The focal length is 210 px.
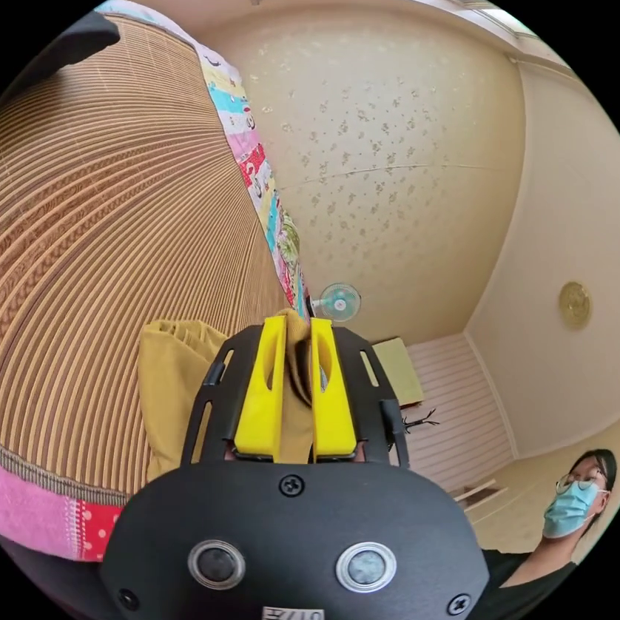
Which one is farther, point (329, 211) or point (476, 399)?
point (476, 399)

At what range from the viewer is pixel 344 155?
146.4 centimetres

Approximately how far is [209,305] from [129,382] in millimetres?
255

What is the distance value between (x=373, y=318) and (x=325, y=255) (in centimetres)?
130.3

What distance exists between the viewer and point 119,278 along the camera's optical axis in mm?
200

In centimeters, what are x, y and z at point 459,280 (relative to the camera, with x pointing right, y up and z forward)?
(216.8, 45.1, 258.0)

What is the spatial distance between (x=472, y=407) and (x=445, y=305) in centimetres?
177.0

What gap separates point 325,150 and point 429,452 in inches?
152.56

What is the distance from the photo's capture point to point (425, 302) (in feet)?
9.330

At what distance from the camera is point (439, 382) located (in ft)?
9.993

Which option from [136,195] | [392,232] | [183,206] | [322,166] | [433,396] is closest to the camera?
[136,195]

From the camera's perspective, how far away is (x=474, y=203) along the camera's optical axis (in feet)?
5.704

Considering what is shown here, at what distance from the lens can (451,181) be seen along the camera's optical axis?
1599 mm

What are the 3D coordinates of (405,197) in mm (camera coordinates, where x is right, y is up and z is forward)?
(921, 1091, 1757)

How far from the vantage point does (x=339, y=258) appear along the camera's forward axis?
2.229 m

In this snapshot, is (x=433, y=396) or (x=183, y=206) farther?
(x=433, y=396)

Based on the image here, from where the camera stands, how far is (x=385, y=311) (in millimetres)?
2918

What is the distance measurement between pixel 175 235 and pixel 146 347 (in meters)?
0.230

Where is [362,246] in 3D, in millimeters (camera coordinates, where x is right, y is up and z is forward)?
(563, 675, 2142)

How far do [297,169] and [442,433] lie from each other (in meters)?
3.829

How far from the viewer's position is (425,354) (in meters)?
3.430

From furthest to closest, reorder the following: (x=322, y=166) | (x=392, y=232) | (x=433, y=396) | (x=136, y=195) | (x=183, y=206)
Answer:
(x=433, y=396) → (x=392, y=232) → (x=322, y=166) → (x=183, y=206) → (x=136, y=195)

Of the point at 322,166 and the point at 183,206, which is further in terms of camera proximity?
the point at 322,166
